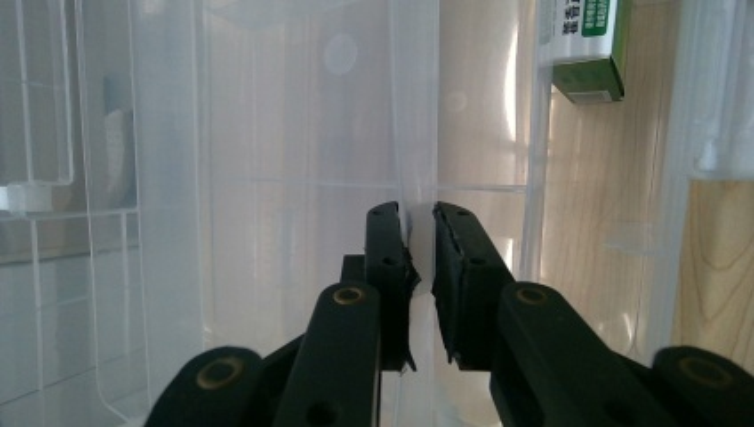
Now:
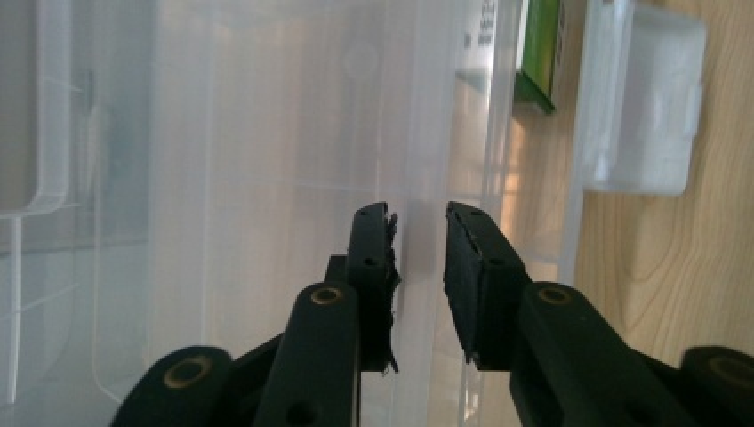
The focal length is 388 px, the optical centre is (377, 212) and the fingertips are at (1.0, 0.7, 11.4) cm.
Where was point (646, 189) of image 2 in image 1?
[739, 175]
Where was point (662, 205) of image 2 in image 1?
[745, 191]
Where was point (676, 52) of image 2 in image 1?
out of view
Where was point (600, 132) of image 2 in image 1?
[708, 119]
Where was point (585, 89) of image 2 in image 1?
[693, 73]
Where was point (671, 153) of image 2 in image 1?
out of view
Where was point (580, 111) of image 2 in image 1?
[680, 97]
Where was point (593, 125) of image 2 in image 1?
[700, 112]
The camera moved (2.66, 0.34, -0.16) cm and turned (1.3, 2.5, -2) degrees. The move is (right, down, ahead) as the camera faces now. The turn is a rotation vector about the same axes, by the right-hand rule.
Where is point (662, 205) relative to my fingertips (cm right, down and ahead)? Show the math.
In image 1: (745, 191)
Lens distortion: small
With the camera's turn undone = (745, 191) rotated by (-1.3, -2.5, 2) degrees = (714, 213)
Shift in x = 714 - 662 = 52 px
Pixels from centre = 714 - 377 = 337 px
Depth = (focal length · move right - pixels from centre · move ahead) / shift = (388 · 2.66 - 337 · (-0.16)) / 52 = (1032.08 - (-53.92)) / 52 = 1086 / 52 = 20.9 cm
Right of the camera ≈ 15.6 cm
Down from the camera ≈ -0.4 cm
From the fingertips = (right, down, depth) - fingertips = (15.6, -0.4, 20.9) - (1.0, 0.7, 11.4) = (14.6, -1.1, 9.5) cm
Between the fingers? no
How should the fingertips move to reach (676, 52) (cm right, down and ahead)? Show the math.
In image 1: out of view, so can't triangulate
Depth ≈ 14.7 cm
Right of the camera ≈ 11.5 cm
Down from the camera ≈ -6.1 cm
From the fingertips = (right, down, depth) - fingertips = (11.5, -6.1, 14.7) - (1.0, 0.7, 11.4) = (10.5, -6.8, 3.3) cm
Between the fingers? no
